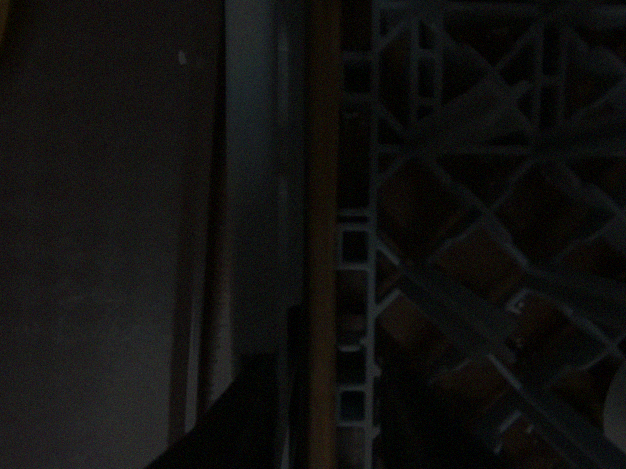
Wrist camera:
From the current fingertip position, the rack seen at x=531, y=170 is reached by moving 9 centimeters right, 2 centimeters up and 10 centimeters forward.
